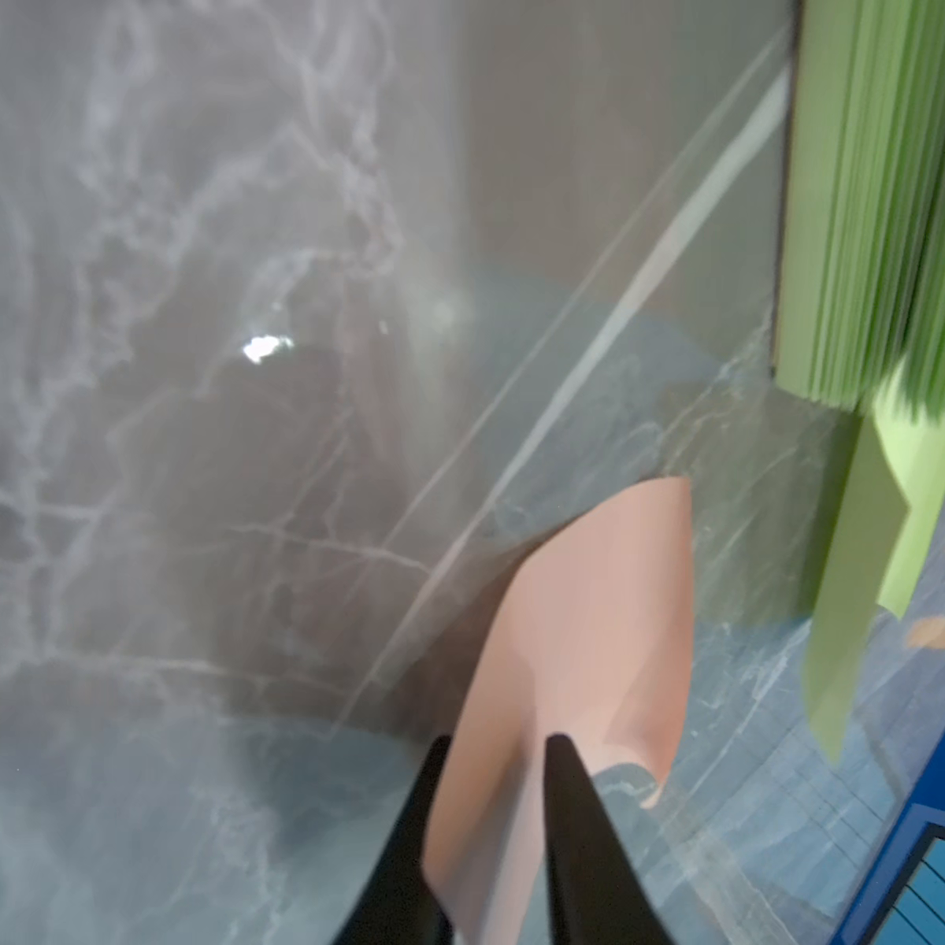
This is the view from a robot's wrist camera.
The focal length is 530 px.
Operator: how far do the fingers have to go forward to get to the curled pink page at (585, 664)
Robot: 1.6 centimeters
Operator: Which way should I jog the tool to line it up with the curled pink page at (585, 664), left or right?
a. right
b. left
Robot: a. right
